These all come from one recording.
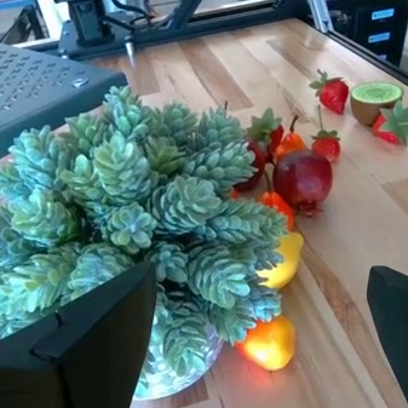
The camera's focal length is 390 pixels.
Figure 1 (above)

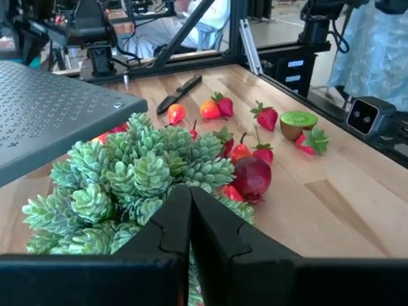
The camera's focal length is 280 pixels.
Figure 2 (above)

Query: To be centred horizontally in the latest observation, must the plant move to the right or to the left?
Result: Right.
